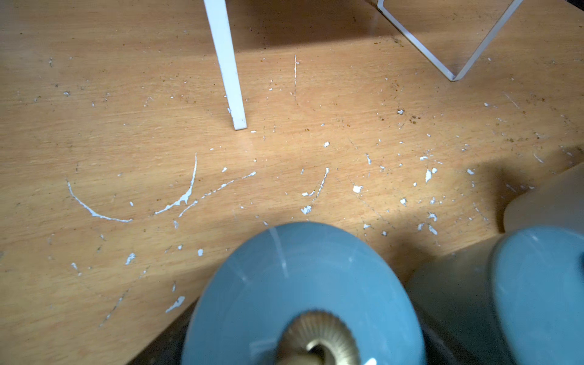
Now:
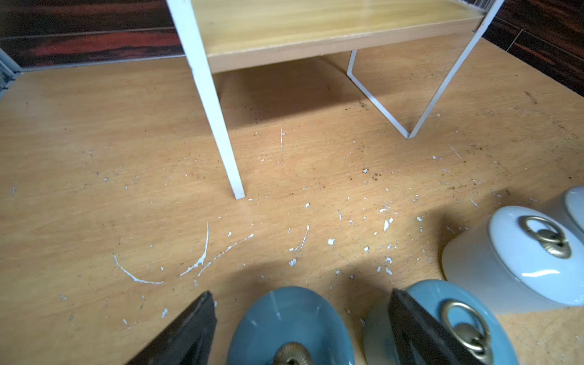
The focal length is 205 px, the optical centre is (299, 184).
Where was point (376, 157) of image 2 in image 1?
[414, 98]
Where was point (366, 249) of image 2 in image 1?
[403, 202]
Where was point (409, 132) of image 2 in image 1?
[454, 74]
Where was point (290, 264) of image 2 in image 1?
[303, 211]
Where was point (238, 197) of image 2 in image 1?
[238, 127]
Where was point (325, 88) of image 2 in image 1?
[350, 19]
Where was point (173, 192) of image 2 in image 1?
[154, 115]
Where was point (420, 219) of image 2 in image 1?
[471, 172]
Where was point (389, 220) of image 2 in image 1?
[431, 169]
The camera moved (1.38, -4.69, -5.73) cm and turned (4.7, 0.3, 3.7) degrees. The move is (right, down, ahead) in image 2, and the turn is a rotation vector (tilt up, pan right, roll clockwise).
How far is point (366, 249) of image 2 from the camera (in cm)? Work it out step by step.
Same point in image 1: (403, 202)
Lens distortion: small
Corrected for the turn = (403, 202) rotated by (-4.7, -0.3, -3.7) degrees = (404, 212)
Disparity in x = 404 - 366 = 38 px
Pixels from centre = 404 - 299 = 105 px
Depth = (focal length · move right - pixels from centre · move ahead) / disparity = (205 · 1.38 - 105 · (-5.73)) / 38 = (282.9 - (-601.65)) / 38 = 884.55 / 38 = 23.3 cm
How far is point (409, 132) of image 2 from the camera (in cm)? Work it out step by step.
Same point in image 1: (454, 74)
Lens distortion: small, but non-square pixels can throw off triangulation
Depth ≈ 34.1 cm
